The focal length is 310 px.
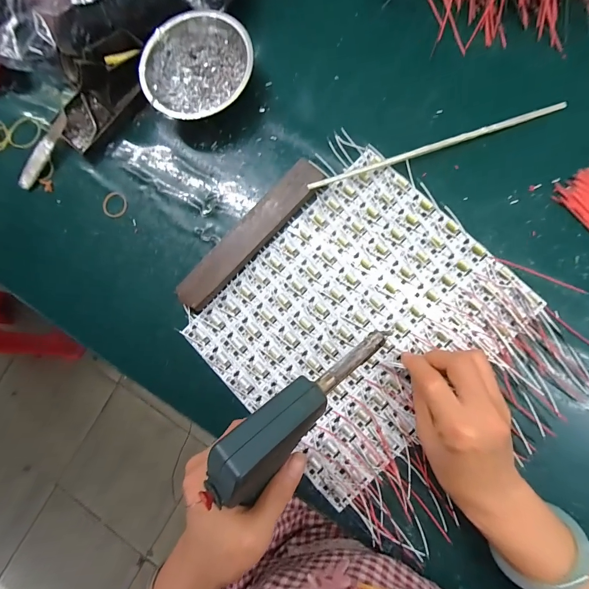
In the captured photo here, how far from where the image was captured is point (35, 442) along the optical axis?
1.221 metres

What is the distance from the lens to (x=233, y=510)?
8.50 inches

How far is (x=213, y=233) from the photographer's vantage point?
0.358m

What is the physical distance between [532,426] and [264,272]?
0.991ft

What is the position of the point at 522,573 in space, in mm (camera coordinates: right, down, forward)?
(174, 213, 239)

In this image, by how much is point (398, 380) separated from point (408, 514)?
0.123 m

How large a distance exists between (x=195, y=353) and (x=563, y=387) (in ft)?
1.217

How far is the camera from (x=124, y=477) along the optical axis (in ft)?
3.997

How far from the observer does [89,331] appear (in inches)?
13.77

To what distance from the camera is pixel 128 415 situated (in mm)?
1182

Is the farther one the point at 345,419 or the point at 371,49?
the point at 371,49

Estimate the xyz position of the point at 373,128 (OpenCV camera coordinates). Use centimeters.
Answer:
(8.8, -18.6, 34.9)

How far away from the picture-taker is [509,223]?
324 mm

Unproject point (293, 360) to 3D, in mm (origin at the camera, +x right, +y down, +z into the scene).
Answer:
(-1, 69, 329)

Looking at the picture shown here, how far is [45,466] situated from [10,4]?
1502mm

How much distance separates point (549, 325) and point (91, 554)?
1.639 m

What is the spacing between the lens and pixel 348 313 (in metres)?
0.328

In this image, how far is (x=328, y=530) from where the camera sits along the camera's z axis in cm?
36.0

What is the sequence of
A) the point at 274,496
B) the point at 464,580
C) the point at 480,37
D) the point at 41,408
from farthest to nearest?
the point at 41,408, the point at 480,37, the point at 464,580, the point at 274,496

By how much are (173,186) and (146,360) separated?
204 millimetres

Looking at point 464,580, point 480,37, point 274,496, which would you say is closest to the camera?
point 274,496

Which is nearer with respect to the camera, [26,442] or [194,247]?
[194,247]

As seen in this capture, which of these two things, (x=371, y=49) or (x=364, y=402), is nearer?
(x=364, y=402)
